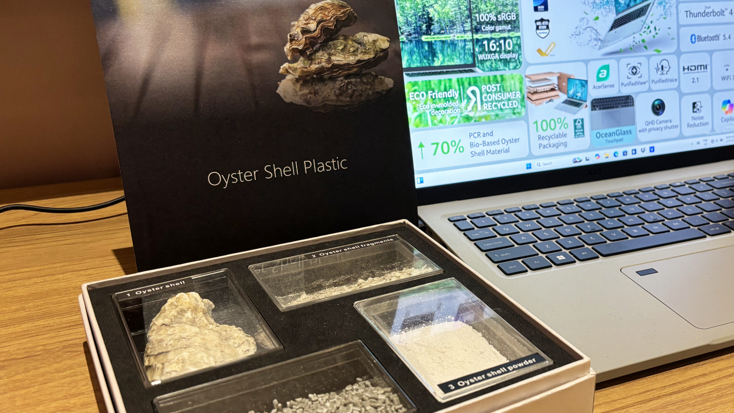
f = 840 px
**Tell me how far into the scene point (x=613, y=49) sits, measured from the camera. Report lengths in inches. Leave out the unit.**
31.2

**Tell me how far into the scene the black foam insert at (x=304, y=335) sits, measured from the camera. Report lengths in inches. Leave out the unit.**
19.1

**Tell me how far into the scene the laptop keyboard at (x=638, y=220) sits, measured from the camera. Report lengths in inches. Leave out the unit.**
27.3

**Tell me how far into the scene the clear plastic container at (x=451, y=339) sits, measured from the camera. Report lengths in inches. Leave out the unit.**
19.7

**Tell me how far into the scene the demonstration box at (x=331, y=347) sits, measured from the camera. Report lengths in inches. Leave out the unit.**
18.7

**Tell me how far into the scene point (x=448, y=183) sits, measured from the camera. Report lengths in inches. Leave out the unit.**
29.0

